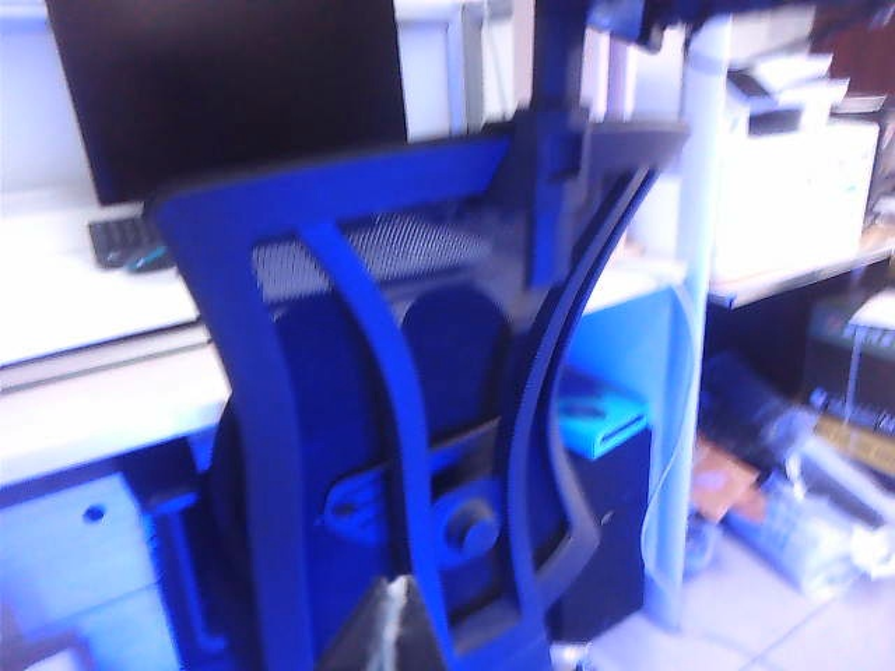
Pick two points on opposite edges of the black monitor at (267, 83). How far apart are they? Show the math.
True size ≈ 54.7 cm
Opposite edges: (74, 102), (398, 71)
Apparent size = √((398 - 74)² + (102 - 71)²) = 325 px
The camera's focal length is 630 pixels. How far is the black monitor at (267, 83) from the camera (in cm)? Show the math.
Distance = focal length · true size / apparent size = 630 · 54.7 / 325 = 106.0 cm
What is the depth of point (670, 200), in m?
1.016
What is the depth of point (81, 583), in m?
0.824
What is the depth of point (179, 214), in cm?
38.4
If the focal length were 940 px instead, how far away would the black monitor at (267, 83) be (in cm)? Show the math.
Distance = focal length · true size / apparent size = 940 · 54.7 / 325 = 158.2 cm
